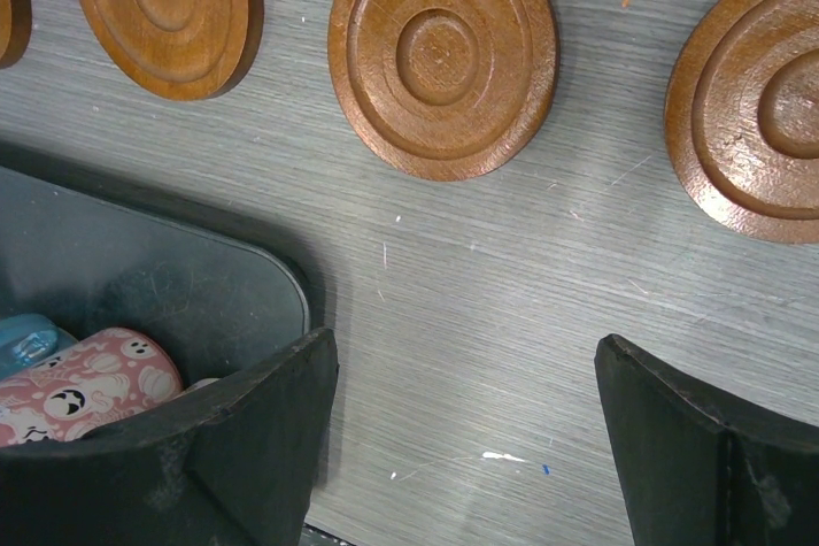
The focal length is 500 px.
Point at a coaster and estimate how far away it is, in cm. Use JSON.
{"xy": [442, 63], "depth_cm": 22.6}
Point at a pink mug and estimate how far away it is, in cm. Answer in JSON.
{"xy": [110, 376], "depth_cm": 33.5}
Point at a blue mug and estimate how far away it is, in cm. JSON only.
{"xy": [29, 339], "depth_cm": 34.7}
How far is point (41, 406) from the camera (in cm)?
29.9
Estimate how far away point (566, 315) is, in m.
0.27
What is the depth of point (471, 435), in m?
0.32
